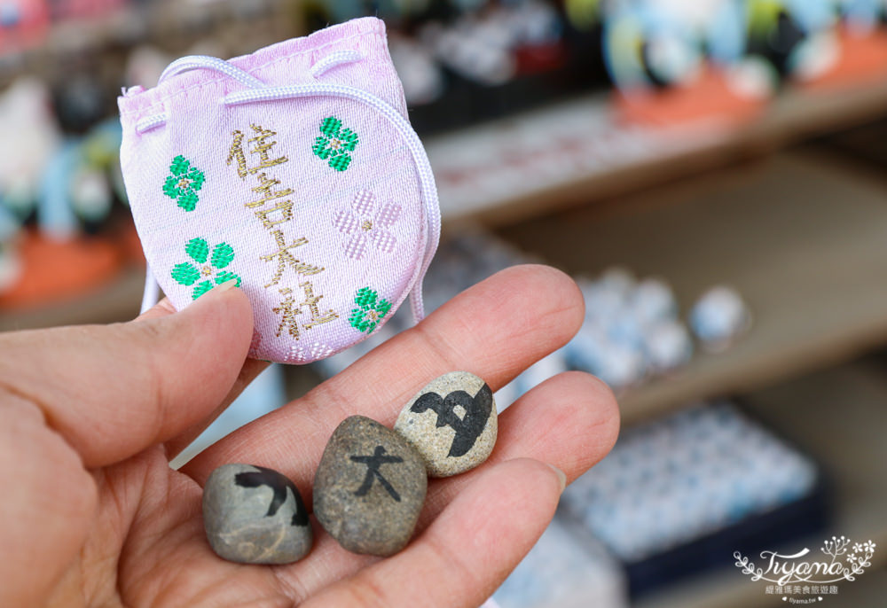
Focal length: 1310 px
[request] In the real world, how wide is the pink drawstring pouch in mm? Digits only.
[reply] 64
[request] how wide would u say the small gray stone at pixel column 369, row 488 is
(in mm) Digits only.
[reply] 20
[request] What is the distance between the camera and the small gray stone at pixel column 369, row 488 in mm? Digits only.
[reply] 232
